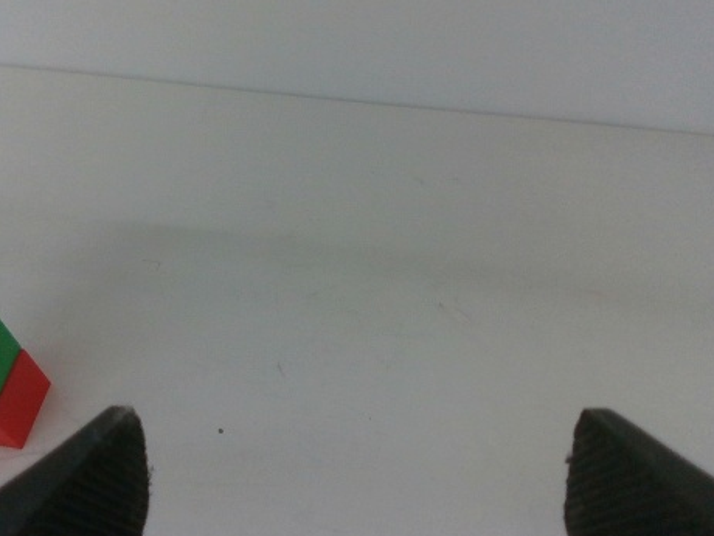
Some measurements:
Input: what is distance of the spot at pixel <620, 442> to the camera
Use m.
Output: about 0.104 meters
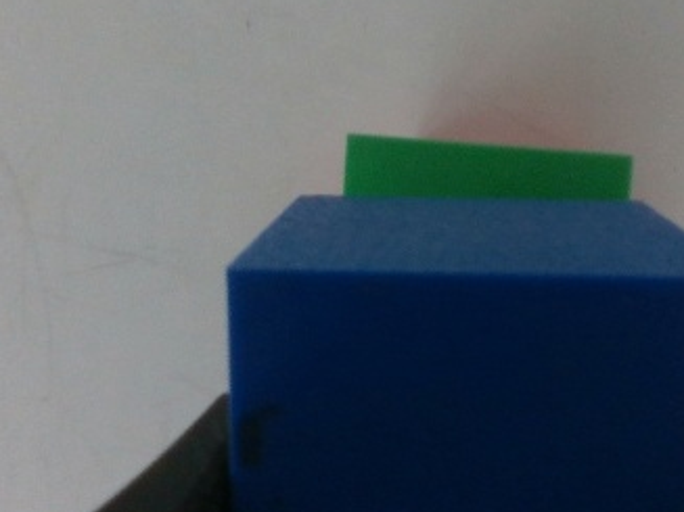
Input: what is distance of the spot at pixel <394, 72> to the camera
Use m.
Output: about 0.256 meters
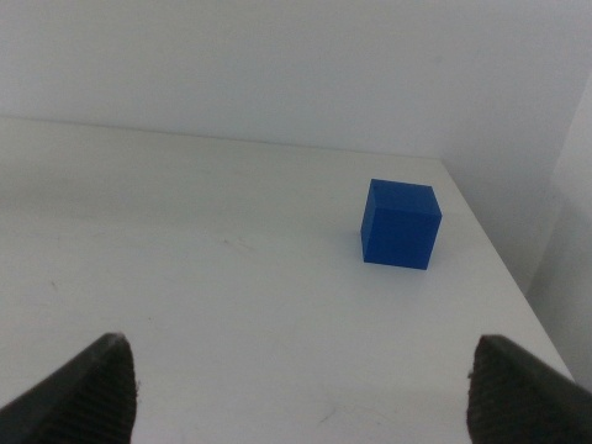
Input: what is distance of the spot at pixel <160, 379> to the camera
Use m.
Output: about 0.318 meters
